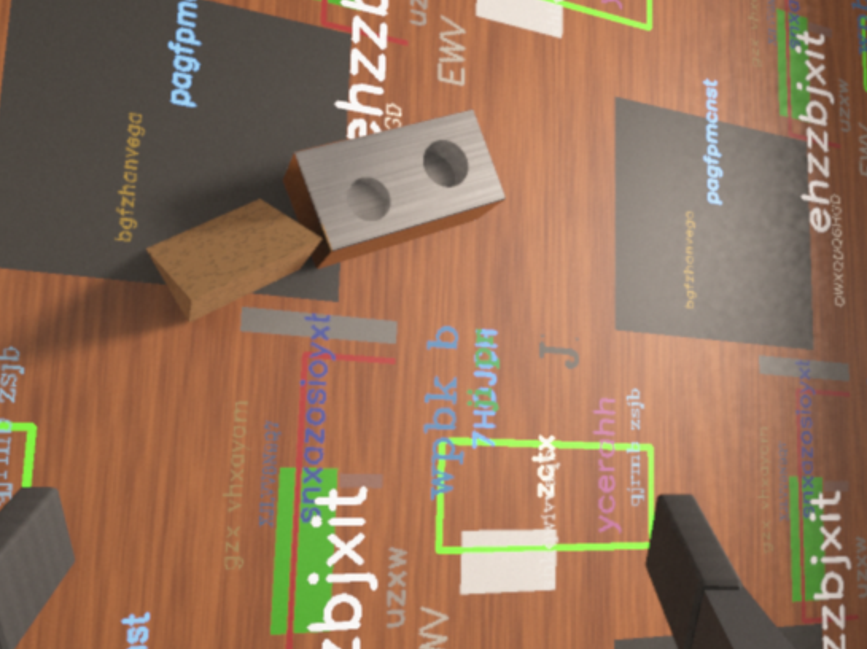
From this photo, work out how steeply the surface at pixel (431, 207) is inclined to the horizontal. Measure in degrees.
Roughly 0 deg
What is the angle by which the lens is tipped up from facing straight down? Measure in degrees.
Roughly 22 deg
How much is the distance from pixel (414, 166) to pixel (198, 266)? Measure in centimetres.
Roughly 10.6cm
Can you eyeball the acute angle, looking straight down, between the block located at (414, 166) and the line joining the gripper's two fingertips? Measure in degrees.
Roughly 23 deg
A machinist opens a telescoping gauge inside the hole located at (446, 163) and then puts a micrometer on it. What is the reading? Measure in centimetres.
Roughly 2.3cm
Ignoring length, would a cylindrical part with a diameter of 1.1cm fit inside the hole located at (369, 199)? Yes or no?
Yes
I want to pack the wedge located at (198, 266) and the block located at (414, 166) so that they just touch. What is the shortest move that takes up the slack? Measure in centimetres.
Roughly 0.8cm
